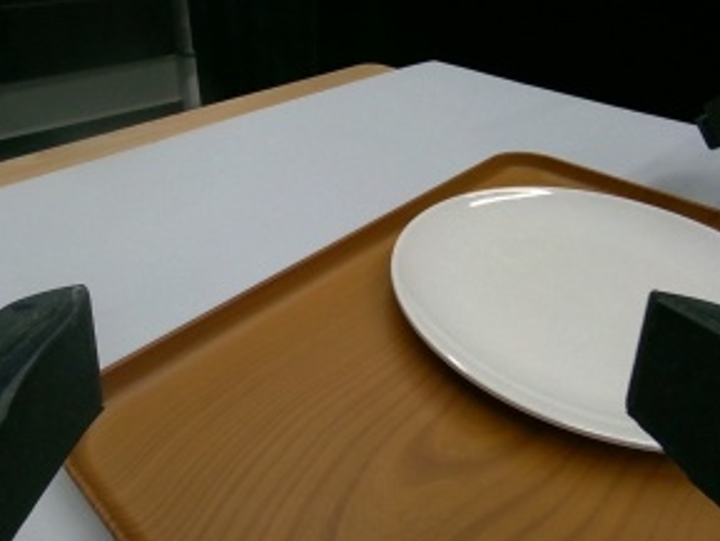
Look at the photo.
Comparing point (571, 529) and point (584, 120), the smaller distance from the camera belongs to point (571, 529).
The range from the camera to point (190, 100) is 1.807 m.
In the depth comparison of point (521, 228) and point (135, 442), the closer one is point (135, 442).
Point (295, 23) lies at a distance from point (584, 120) of about 1.159 m.
The distance between the camera and point (295, 23) comes out to 1.480 m.
